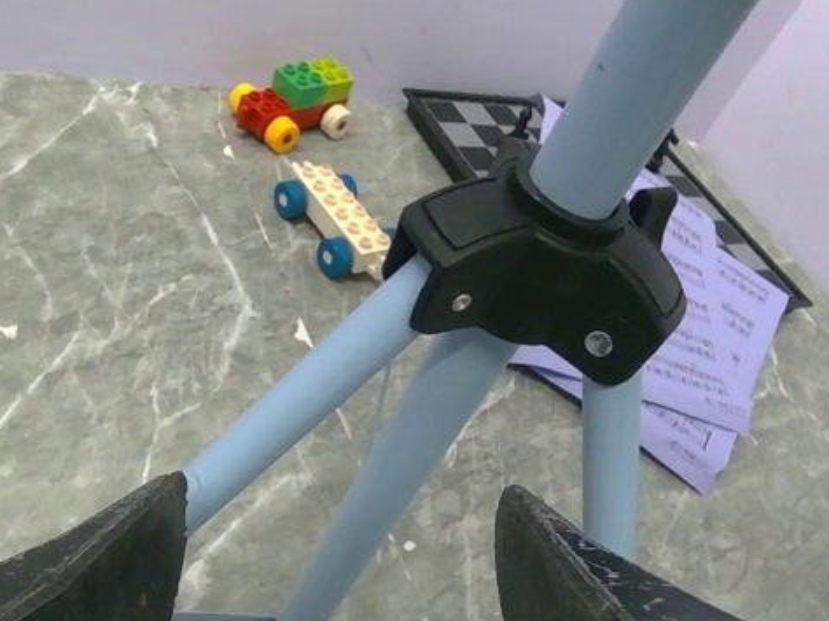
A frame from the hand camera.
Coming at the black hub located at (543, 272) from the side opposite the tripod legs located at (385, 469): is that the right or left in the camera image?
right

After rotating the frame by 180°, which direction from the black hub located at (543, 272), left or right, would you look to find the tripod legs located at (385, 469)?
right

